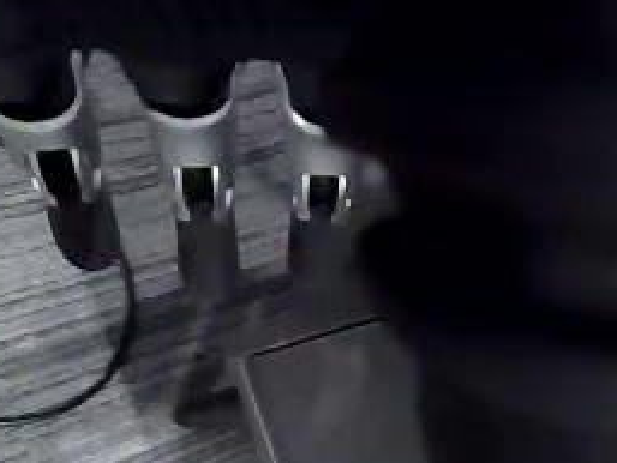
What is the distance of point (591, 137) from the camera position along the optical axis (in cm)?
4.9

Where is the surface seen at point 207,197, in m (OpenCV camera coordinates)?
(-0.027, -0.008, 0.201)

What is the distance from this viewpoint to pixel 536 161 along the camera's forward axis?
5.2cm

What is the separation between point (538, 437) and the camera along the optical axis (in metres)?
0.052

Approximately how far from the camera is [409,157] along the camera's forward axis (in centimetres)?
5.8

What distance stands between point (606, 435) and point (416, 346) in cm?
1.6

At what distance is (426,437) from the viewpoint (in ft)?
0.201

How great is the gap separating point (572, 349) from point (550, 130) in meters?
0.015

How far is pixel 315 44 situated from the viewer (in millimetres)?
62

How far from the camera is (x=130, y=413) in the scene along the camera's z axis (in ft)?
1.932

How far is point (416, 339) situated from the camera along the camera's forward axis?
5.8 cm

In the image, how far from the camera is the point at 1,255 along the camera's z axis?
1.892 feet

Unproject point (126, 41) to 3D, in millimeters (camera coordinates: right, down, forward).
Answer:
(-18, -18, 76)

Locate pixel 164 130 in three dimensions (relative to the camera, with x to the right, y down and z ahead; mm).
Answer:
(-29, -19, 154)
